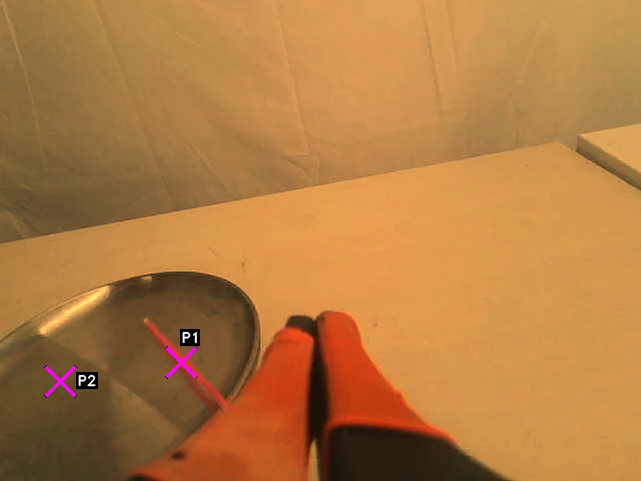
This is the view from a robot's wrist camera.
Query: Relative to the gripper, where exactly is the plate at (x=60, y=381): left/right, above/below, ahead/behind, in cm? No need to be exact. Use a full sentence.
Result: My fingers reach the plate at (x=60, y=381) once I move 21 cm to the left, 20 cm down and 24 cm forward.
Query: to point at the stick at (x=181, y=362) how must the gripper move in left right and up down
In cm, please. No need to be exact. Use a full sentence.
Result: The sideways and vertical offset from the gripper's axis to the stick at (x=181, y=362) is 11 cm to the left and 18 cm down.
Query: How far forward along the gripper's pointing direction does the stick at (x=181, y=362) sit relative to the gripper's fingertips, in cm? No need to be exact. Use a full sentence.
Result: The stick at (x=181, y=362) lies ahead of the gripper tips, along the gripper axis, by 24 cm.
